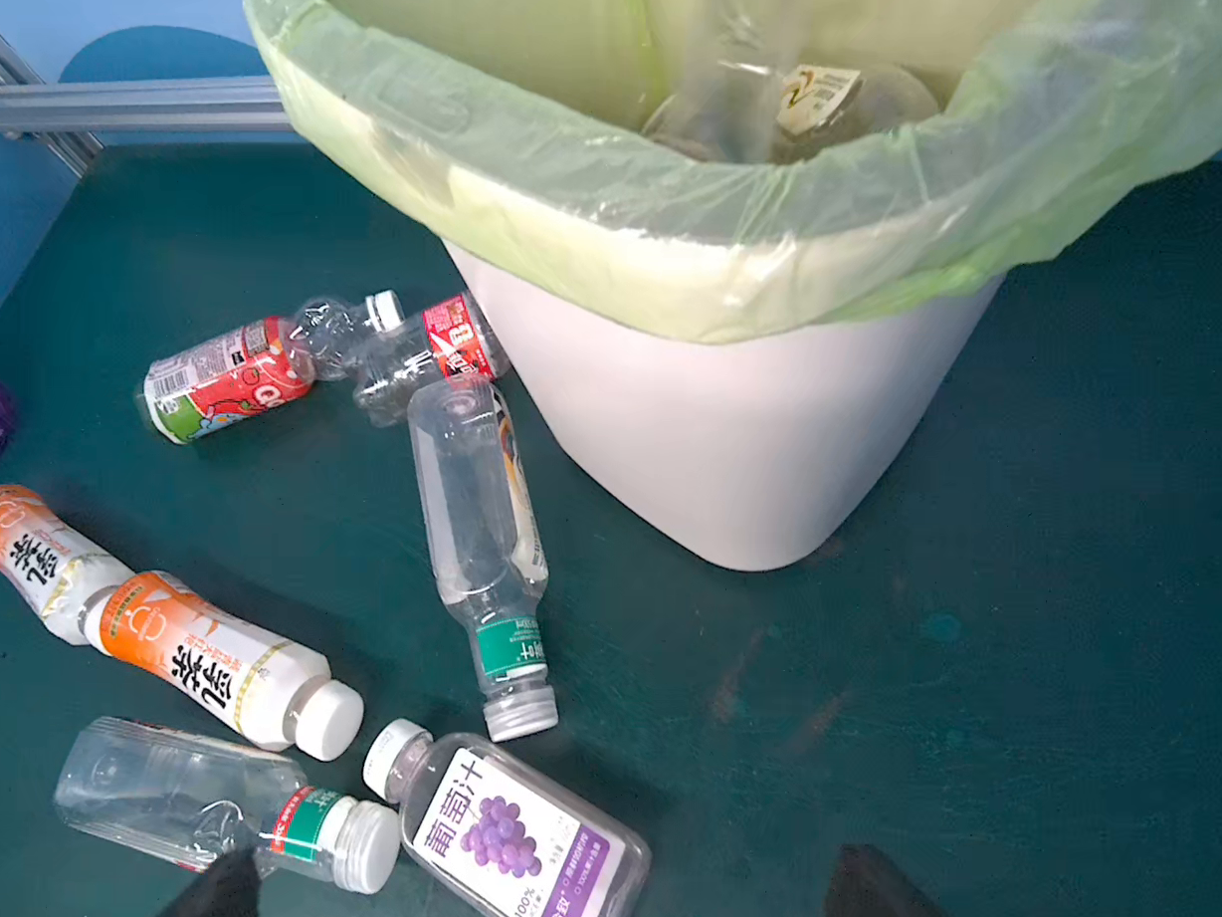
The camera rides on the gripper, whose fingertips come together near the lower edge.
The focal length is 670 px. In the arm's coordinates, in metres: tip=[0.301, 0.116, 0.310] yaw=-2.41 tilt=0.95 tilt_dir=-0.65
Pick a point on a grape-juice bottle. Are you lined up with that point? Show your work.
Grape-juice bottle: at (549, 865)
Spot straight below the gripper: (668, 860)
Gap right in the picture ≈ -0.055 m
Gap up in the picture ≈ -0.002 m
Picture right, in the arm's axes = (cos(yaw), sin(yaw)) = (cos(-2.41), sin(-2.41)) = (-0.744, -0.668)
Picture up, in the arm's axes = (-sin(yaw), cos(yaw)) = (0.668, -0.744)
Move = gap right × picture right + gap up × picture up = -0.055 × (-0.744, -0.668) + (-0.002) × (0.668, -0.744) = (0.040, 0.038) m
Target = tip + move = (0.301, 0.116) + (0.040, 0.038) = (0.341, 0.154) m
Distance to move = √(0.040² + 0.038²) = 0.055 m
Lined up (within 0.02 m)? 0.055 ≥ 0.02, so no
